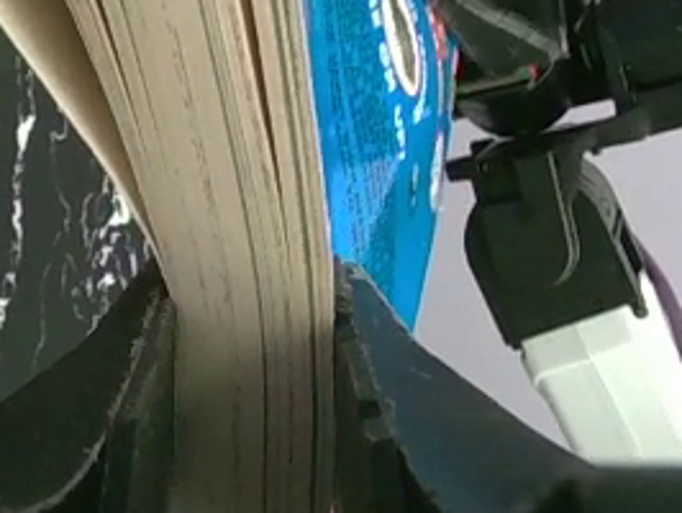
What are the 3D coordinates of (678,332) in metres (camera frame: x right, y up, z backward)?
(0.141, -0.031, -0.434)

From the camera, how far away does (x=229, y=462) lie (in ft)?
0.43

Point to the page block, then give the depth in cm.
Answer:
(221, 50), 11.6 cm

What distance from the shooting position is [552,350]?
0.41 m

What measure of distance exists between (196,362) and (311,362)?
0.048 feet

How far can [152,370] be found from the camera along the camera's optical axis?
10.4cm

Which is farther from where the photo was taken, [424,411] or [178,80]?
[178,80]

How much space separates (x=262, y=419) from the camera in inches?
5.10

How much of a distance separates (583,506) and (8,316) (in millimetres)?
626

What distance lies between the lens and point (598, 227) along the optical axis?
15.42 inches

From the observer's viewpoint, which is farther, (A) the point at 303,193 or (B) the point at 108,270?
(B) the point at 108,270

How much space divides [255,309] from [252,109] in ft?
0.08

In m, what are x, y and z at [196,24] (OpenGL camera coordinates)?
(-0.017, 0.027, -0.115)

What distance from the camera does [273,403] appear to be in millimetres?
129

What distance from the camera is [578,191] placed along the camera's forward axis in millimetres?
392

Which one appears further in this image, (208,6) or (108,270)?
(108,270)

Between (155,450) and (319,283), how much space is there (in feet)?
0.11

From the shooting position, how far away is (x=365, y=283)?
5.47 inches
